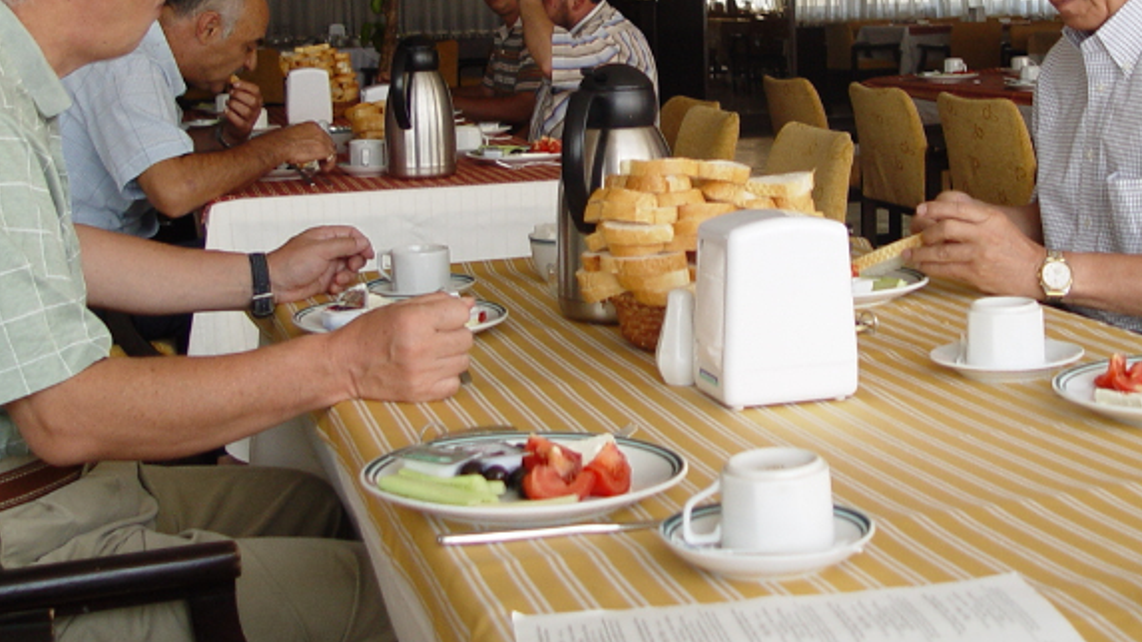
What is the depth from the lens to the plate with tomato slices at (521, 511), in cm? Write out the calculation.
Edge pixels: (360, 478), (685, 478)
Real span across the view ≈ 25.6 cm
Span in pixels = 685 - 360 = 325 px
Focal length ≈ 1450 px
Depth = focal length * real span / span in pixels = 1450 * 25.6 / 325 = 114.2 cm
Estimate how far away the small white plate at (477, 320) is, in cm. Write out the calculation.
Edge pixels: (295, 317), (508, 315)
Real span across the view ≈ 28.6 cm
Span in pixels = sqrt((508 - 295)^2 + (317 - 315)^2) = 213 px
Depth = focal length * real span / span in pixels = 1450 * 28.6 / 213 = 194.7 cm
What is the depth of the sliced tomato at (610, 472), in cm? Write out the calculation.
Edge pixels: (610, 441), (610, 496)
Real span across the view ≈ 4.5 cm
Span in pixels = 496 - 441 = 55 px
Depth = focal length * real span / span in pixels = 1450 * 4.5 / 55 = 118.6 cm
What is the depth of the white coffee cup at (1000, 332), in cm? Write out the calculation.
Edge pixels: (967, 332), (1044, 332)
Real span across the view ≈ 8.2 cm
Span in pixels = 1044 - 967 = 77 px
Depth = focal length * real span / span in pixels = 1450 * 8.2 / 77 = 154.4 cm
